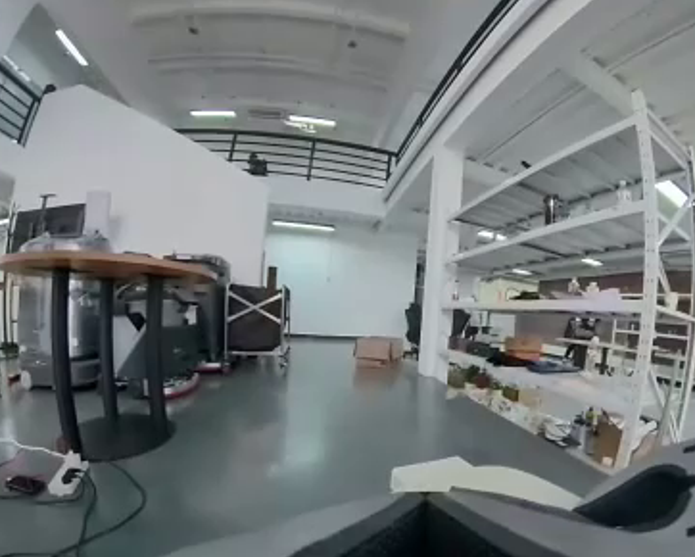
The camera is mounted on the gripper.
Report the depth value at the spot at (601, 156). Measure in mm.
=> 1184 millimetres
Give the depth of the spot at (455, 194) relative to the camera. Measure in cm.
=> 279.8 centimetres
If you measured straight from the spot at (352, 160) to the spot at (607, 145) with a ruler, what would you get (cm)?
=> 489.9 centimetres
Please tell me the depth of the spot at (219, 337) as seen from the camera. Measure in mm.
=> 2544 millimetres
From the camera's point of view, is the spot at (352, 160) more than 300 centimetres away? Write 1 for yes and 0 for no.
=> 1
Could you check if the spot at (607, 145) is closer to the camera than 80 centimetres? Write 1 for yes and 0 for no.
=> 0
